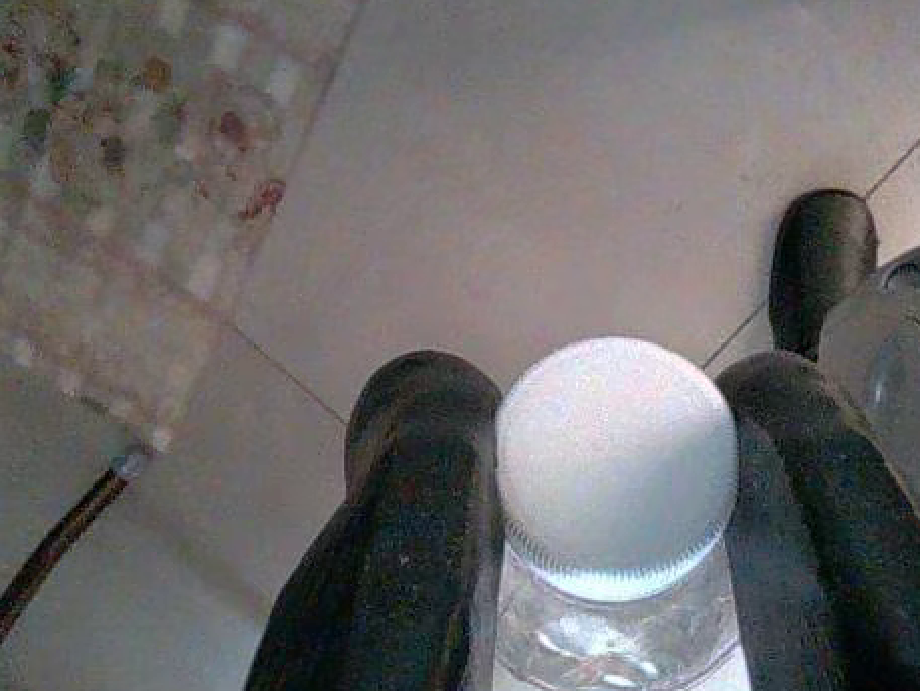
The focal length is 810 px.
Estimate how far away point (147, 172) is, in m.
0.679
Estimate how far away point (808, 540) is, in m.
0.067
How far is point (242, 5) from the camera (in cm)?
62.8
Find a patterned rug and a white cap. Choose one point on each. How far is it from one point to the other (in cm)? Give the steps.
Patterned rug: pixel (121, 41), depth ≈ 65.5 cm
White cap: pixel (617, 434), depth ≈ 8.7 cm
Gap in the image plane ≈ 44.2 cm
Depth gap = 65.5 - 8.7 = 56.8 cm
Distance = sqrt(gap in the image plane^2 + depth gap^2) = sqrt(44.2^2 + 56.8^2) = 72.0 cm
